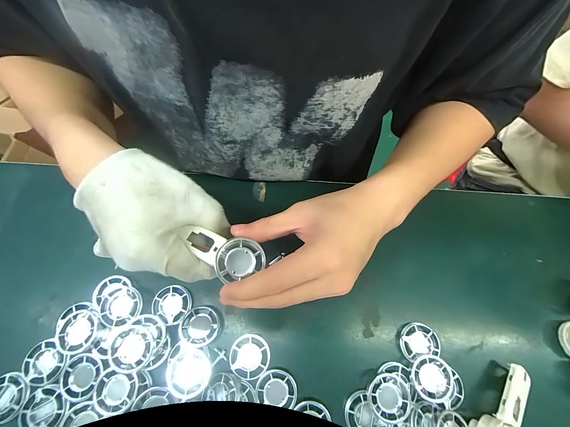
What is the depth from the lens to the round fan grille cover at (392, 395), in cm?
23.8
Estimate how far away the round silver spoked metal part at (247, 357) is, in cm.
24.9
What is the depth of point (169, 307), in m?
0.257
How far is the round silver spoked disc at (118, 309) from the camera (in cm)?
25.2
